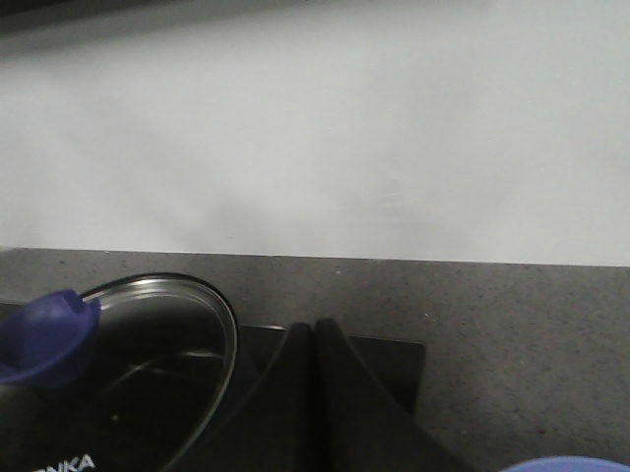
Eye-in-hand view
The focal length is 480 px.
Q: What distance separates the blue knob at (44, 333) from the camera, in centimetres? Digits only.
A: 27
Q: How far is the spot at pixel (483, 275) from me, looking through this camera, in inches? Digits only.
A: 18
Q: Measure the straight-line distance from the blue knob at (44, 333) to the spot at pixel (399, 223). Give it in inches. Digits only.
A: 13
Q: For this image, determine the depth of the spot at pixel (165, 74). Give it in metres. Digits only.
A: 0.43
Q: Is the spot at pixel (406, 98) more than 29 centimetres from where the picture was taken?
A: Yep
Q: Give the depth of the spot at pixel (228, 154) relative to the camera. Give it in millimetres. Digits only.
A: 475
